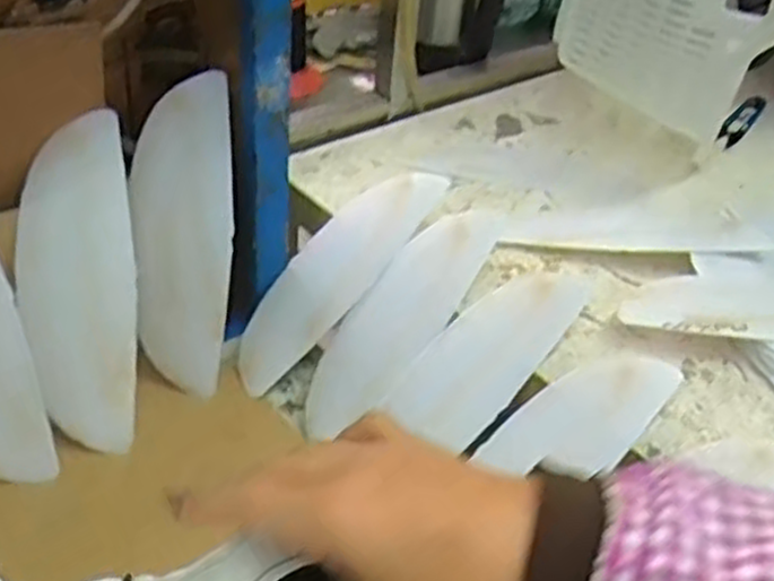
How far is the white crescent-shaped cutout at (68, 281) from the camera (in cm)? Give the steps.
Opposite edges: (95, 109), (92, 450)
Real size ≈ 22.4 cm
Apparent size = √((95 − 92)² + (450 − 109)²) = 341 px
Focal length ≈ 900 px
Distance from the camera = focal length × real size / apparent size = 900 × 22.4 / 341 = 59.1 cm
